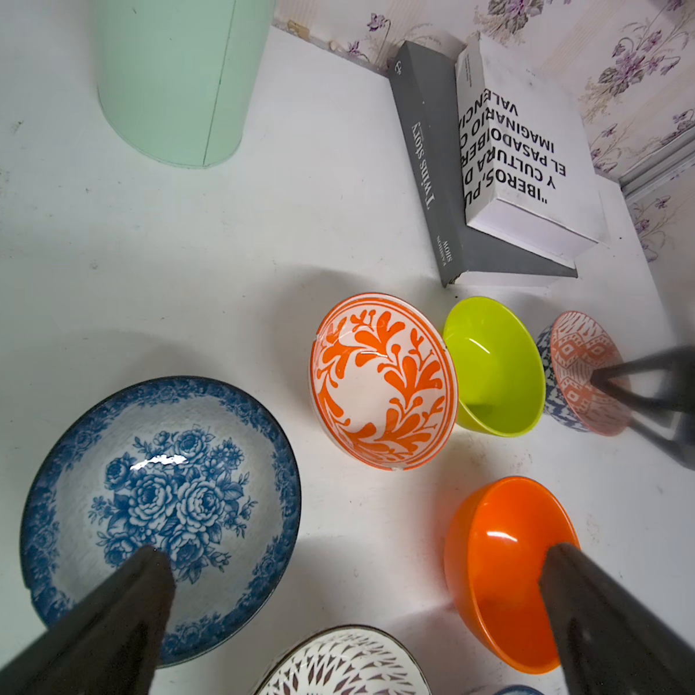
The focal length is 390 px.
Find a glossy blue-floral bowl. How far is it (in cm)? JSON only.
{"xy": [171, 471], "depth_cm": 22.7}
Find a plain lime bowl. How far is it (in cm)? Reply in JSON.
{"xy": [492, 346], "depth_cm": 36.7}
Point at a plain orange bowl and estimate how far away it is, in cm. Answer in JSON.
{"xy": [511, 519], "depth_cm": 30.6}
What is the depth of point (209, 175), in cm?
31.4
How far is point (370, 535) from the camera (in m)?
0.282
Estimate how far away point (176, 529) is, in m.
0.221
